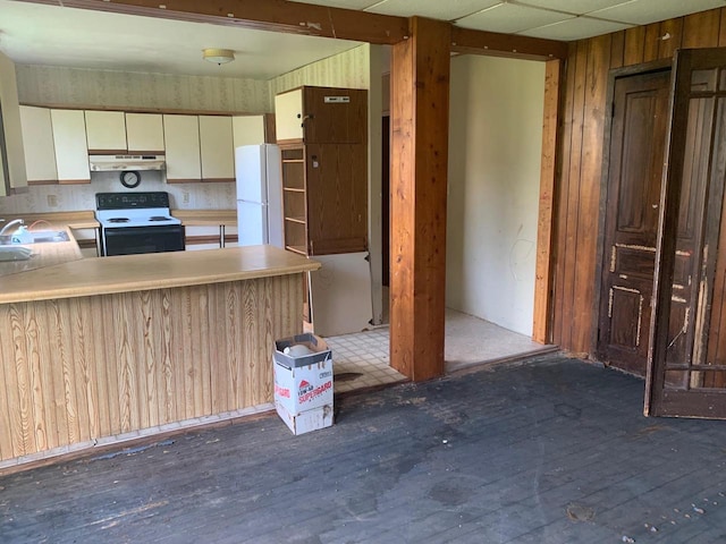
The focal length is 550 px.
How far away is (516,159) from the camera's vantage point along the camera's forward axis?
4617mm

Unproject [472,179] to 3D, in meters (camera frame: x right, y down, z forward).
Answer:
(1.03, -0.87, 5.14)

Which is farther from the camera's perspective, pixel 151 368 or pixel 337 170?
pixel 337 170

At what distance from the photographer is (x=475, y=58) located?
4.90 m

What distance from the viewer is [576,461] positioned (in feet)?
8.89

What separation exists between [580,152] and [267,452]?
3.02 metres

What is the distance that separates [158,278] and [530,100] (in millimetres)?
3229

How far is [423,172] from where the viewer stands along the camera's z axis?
11.4ft

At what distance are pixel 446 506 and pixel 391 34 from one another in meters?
2.63

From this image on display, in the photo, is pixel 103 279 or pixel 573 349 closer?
pixel 103 279

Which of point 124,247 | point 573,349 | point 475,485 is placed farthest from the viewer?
point 124,247

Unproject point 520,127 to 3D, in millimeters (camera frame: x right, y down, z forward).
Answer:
(1305, -1201, 4551)

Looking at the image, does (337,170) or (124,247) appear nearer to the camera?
(337,170)

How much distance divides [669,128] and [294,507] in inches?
106

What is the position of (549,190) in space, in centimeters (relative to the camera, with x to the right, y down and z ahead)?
(144, -63, 423)

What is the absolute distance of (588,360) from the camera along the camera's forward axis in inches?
161

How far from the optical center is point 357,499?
2.43 metres

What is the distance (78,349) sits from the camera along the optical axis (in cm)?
278

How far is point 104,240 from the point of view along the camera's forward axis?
5332 mm

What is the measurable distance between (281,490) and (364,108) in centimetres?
308

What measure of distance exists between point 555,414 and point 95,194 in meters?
4.96

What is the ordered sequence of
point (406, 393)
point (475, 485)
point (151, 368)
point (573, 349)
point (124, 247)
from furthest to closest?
1. point (124, 247)
2. point (573, 349)
3. point (406, 393)
4. point (151, 368)
5. point (475, 485)

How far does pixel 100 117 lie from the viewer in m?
5.38
